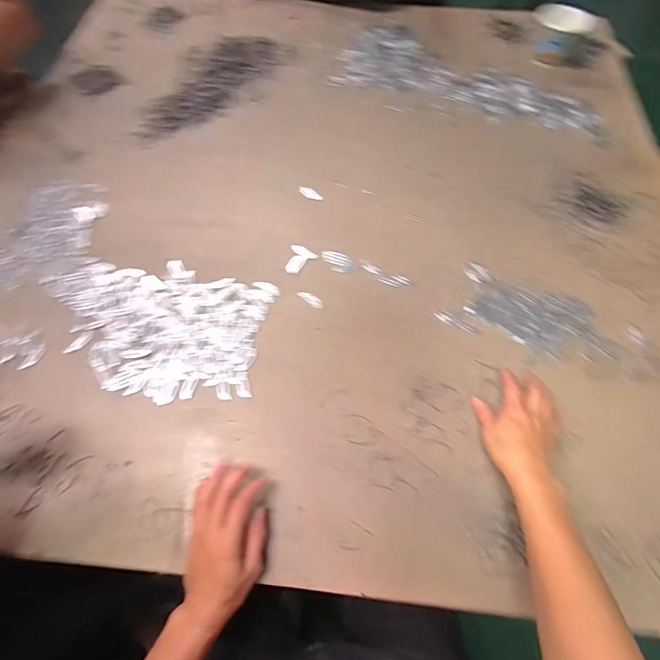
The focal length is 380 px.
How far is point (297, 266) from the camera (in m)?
0.584
